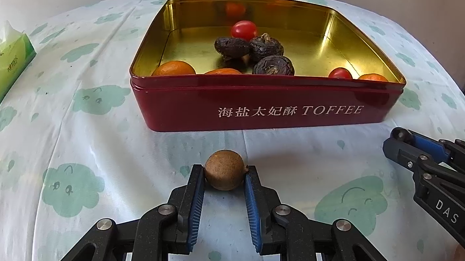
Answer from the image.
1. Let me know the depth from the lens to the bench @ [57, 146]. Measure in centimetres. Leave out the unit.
13.6
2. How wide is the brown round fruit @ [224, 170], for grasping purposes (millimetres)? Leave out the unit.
23
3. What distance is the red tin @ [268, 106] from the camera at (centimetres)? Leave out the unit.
13.6
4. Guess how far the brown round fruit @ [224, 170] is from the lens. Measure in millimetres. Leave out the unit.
110
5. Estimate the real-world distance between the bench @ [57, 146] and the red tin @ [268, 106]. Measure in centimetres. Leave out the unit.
18.3
